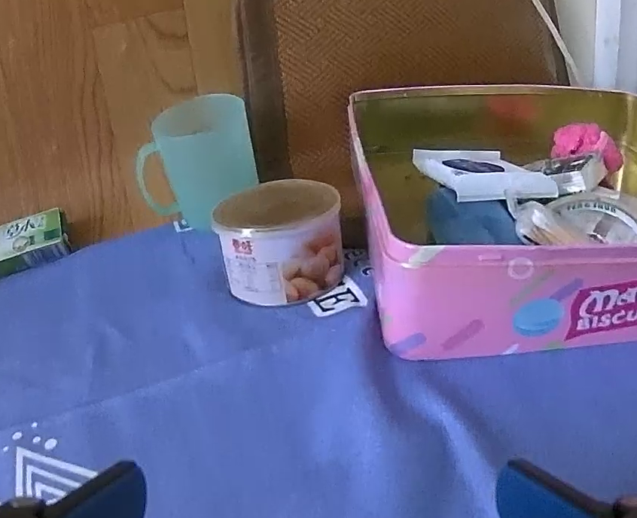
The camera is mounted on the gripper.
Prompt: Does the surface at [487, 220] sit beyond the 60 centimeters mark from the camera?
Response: no

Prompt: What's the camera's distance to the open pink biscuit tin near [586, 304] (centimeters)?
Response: approximately 25.5 centimeters

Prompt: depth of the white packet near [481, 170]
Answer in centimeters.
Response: approximately 36.6 centimeters

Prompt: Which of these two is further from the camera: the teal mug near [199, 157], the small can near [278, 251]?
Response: the teal mug

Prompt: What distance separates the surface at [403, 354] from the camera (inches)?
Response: approximately 11.0 inches

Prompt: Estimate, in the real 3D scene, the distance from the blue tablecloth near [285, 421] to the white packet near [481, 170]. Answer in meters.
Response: approximately 0.218 meters

